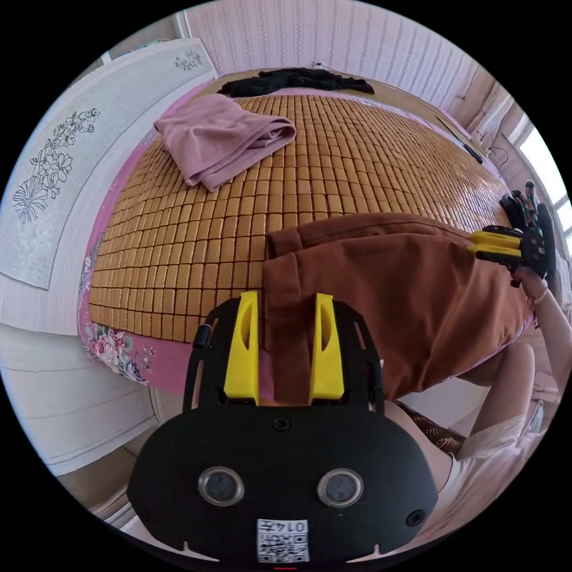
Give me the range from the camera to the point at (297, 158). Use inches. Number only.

10.6

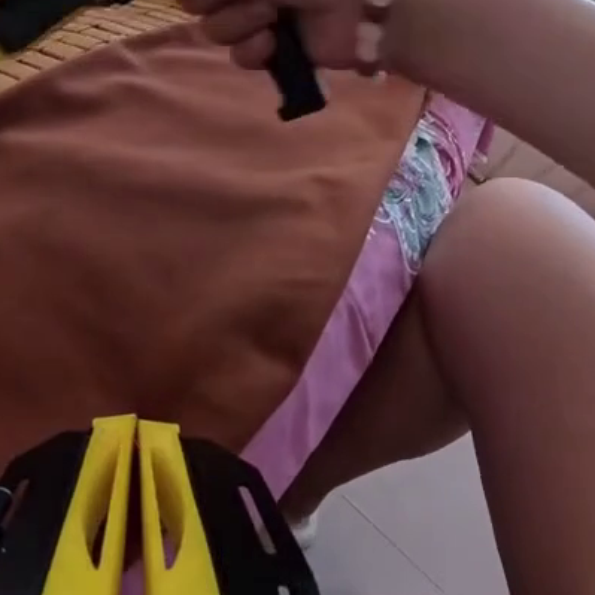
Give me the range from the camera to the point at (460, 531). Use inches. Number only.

32.3

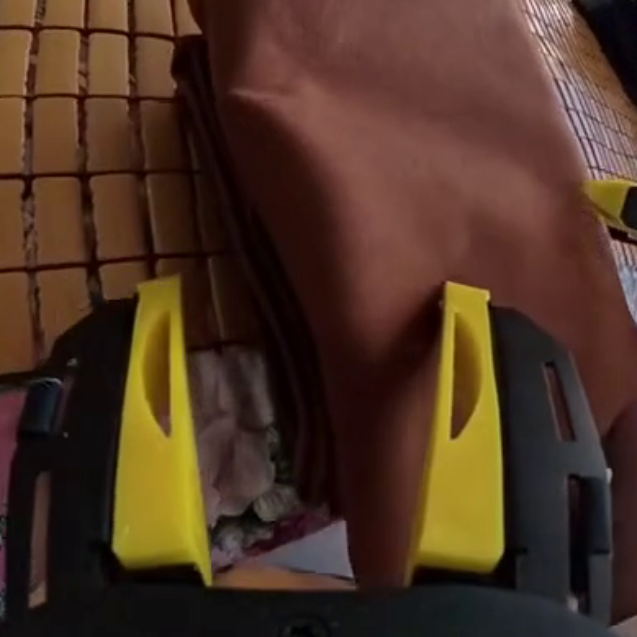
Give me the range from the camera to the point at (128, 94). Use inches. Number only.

7.4

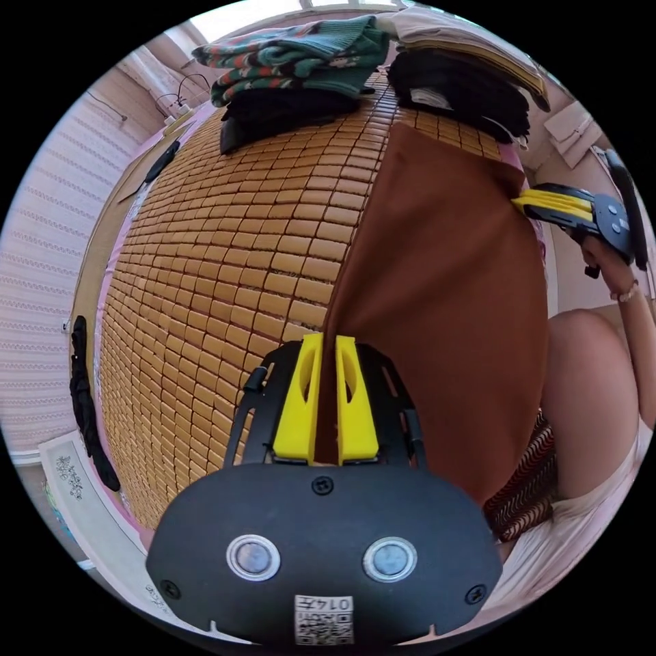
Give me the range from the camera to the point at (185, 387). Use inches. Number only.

8.1

